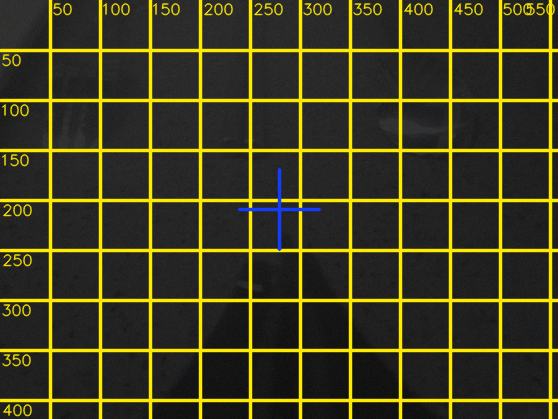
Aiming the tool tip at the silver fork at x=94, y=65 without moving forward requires 6.5 cm left and 0.3 cm up.
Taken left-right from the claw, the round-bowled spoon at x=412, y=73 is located 4.9 cm right.
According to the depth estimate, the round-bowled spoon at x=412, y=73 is 26.1 cm from the camera.
